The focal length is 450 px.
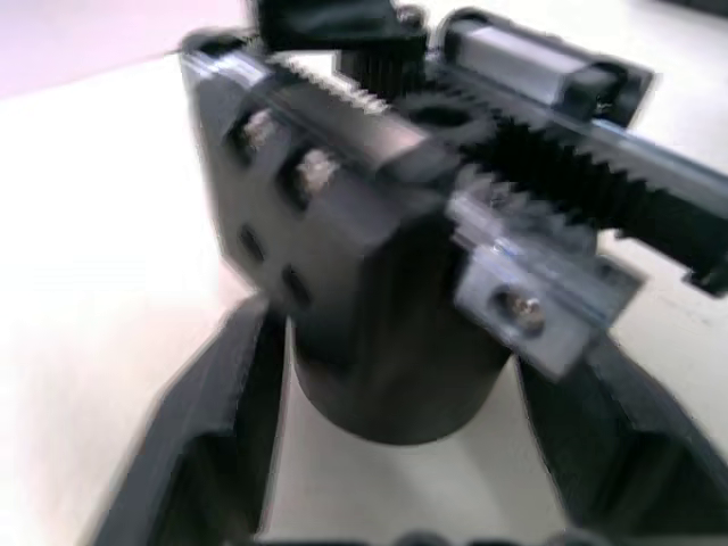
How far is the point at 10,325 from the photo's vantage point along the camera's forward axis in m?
0.105

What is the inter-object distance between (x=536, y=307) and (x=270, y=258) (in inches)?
1.54

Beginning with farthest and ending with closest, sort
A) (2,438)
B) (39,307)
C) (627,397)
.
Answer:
1. (39,307)
2. (2,438)
3. (627,397)

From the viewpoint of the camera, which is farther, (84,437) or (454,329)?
(84,437)

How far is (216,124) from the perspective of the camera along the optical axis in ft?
0.220

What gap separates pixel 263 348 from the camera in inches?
2.81

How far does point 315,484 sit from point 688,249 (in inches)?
2.90

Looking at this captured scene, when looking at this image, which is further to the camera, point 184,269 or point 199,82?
point 184,269

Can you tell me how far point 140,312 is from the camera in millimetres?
110

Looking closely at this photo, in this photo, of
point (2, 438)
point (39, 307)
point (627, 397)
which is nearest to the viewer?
point (627, 397)

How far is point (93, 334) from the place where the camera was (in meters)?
0.105

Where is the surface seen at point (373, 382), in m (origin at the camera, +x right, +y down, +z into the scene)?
(0.001, 0.018, 0.071)

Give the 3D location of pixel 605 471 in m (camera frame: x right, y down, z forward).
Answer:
(0.034, 0.028, 0.062)

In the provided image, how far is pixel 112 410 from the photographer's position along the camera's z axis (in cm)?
9.3

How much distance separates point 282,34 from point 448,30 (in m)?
0.027

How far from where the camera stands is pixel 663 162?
0.185 ft

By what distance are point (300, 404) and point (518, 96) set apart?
0.237 ft

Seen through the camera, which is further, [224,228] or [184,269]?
[184,269]

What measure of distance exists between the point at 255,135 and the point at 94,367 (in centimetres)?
7.1

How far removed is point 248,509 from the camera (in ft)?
0.213

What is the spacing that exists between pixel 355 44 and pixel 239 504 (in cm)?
7.1

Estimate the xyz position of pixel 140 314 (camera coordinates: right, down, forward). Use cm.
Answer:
(-5.5, 1.1, 10.9)

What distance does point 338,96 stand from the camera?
61mm
